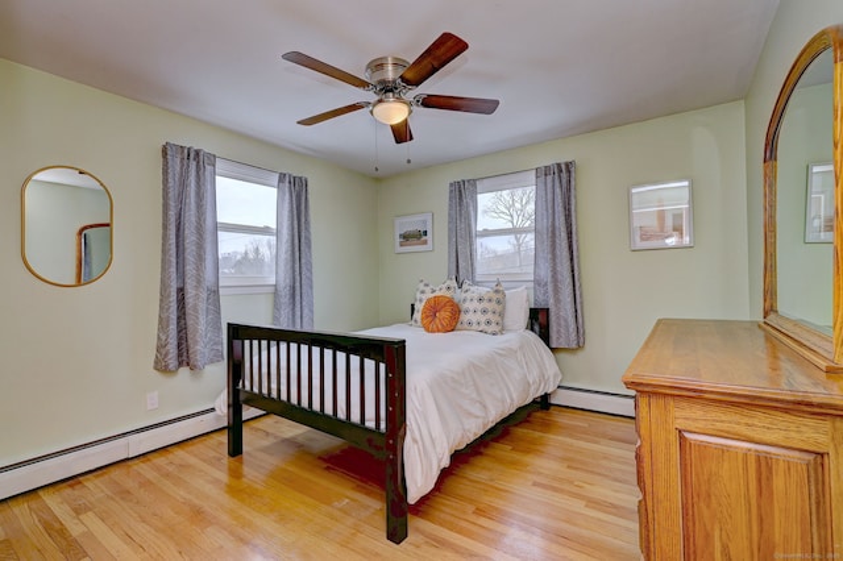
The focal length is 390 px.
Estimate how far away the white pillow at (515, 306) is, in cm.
343.8
